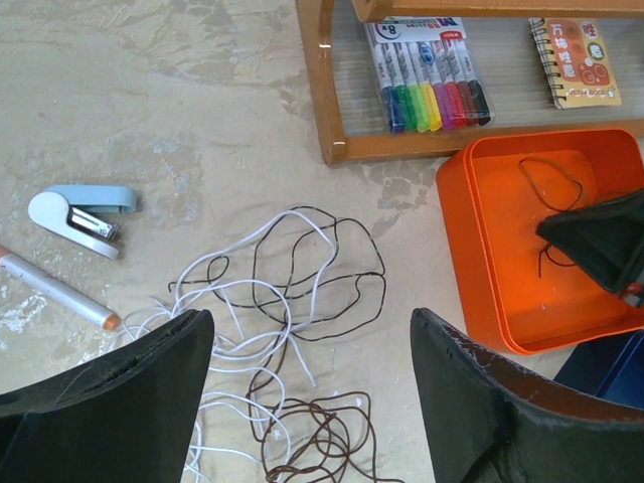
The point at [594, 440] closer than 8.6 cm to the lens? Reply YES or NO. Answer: YES
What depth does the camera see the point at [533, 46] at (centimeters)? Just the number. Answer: 45.4
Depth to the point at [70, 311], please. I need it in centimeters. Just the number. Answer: 32.8
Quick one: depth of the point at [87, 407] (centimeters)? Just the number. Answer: 7.2
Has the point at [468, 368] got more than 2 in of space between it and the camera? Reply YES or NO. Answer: YES
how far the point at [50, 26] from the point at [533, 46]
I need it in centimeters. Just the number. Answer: 46.2
